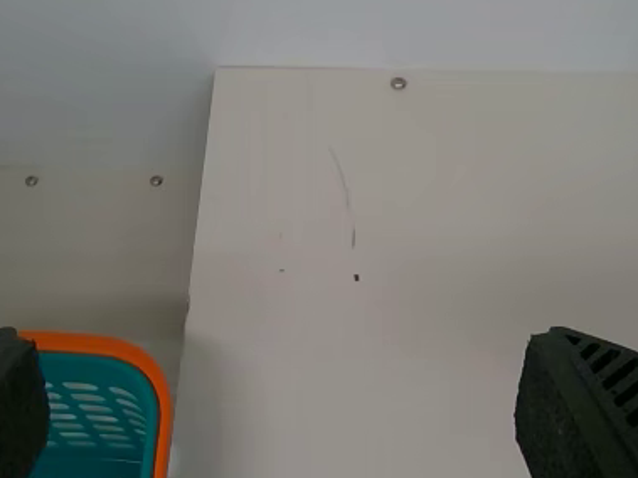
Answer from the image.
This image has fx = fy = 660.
<question>Length of the straight line joining pixel (x=324, y=53) and pixel (x=93, y=116) in centimeters? No need to be exact.</question>
<answer>26 cm</answer>
<question>Length of the straight line joining pixel (x=251, y=313) and pixel (x=569, y=271) in centimeters? No need to be exact.</question>
<answer>25 cm</answer>
<question>Length of the straight line joining pixel (x=180, y=83) and pixel (x=313, y=206) in centimeters? No need to be exact.</question>
<answer>21 cm</answer>
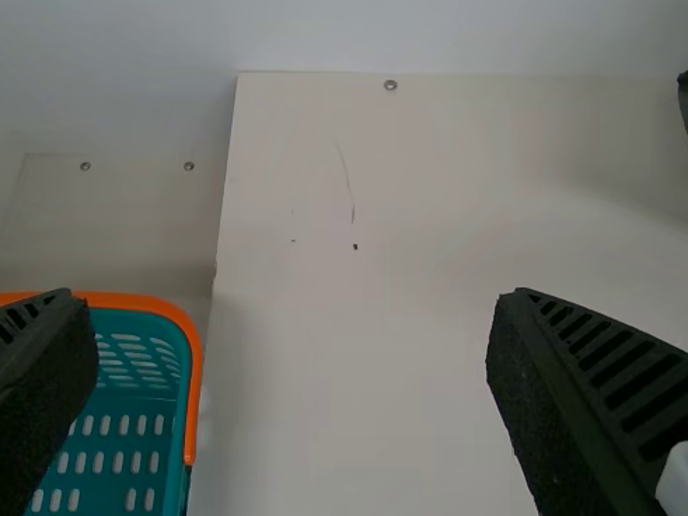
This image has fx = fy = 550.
<question>Length of the straight line joining pixel (x=645, y=229) and the orange-rimmed basket near (x=180, y=334) in centimeters? No need to be exact.</question>
<answer>43 cm</answer>
<question>Length of the straight line joining pixel (x=674, y=53) and pixel (x=358, y=299) in centimeters? No need to be exact.</question>
<answer>44 cm</answer>
<question>Length of the straight line joining pixel (x=63, y=48) and pixel (x=202, y=83) in centimeters? No need to be exact.</question>
<answer>15 cm</answer>
